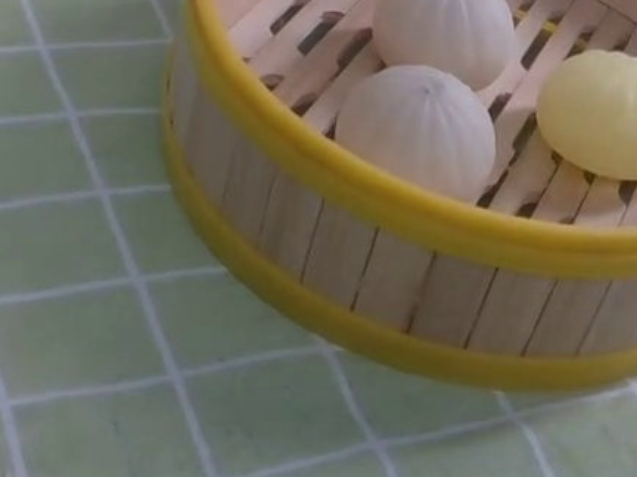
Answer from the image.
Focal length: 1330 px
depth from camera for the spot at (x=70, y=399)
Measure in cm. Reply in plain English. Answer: The spot at (x=70, y=399) sits 37.4cm from the camera.
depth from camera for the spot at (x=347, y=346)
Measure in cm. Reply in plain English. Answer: The spot at (x=347, y=346) sits 40.8cm from the camera.
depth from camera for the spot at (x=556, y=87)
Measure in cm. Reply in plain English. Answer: The spot at (x=556, y=87) sits 45.2cm from the camera.
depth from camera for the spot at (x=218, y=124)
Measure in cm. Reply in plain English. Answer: The spot at (x=218, y=124) sits 40.4cm from the camera.
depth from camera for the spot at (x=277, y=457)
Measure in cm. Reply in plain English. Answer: The spot at (x=277, y=457) sits 37.4cm from the camera.
